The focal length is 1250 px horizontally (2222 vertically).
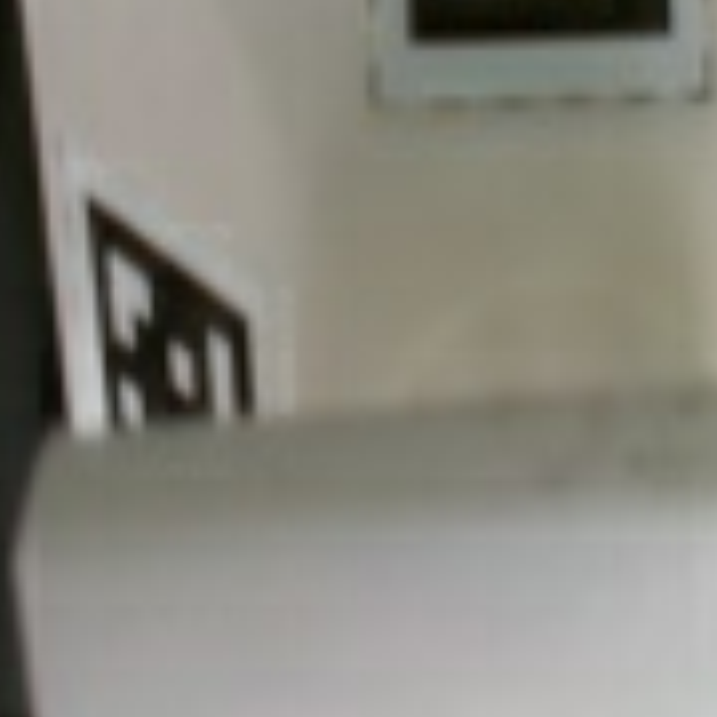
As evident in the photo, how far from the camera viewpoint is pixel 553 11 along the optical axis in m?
0.104

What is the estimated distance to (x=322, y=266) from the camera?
0.353ft

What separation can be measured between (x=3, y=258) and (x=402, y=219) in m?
0.047

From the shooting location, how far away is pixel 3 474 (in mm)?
140

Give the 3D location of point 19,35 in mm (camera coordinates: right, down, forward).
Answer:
(-32, -18, 124)

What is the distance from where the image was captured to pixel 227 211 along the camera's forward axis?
11.1 cm

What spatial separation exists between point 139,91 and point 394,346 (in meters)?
0.026

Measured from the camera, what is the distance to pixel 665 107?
0.104m

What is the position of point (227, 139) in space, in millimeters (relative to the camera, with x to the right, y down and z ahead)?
(-11, -11, 109)

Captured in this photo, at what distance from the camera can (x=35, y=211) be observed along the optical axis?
130 mm

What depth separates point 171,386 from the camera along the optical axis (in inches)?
4.64

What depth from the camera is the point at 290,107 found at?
0.107 m

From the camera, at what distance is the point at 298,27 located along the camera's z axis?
106 millimetres

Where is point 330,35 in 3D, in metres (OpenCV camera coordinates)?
(-0.002, -0.015, 0.106)

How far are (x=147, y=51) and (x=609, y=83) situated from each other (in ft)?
0.132
